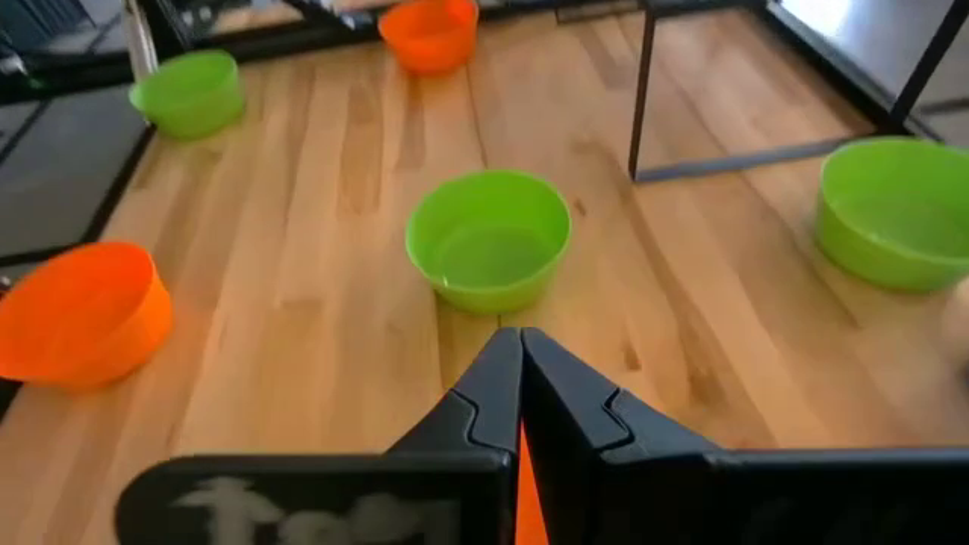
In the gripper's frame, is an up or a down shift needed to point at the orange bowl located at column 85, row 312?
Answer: down
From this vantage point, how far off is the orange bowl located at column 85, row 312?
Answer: about 389 mm
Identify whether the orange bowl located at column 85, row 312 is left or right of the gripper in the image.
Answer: left
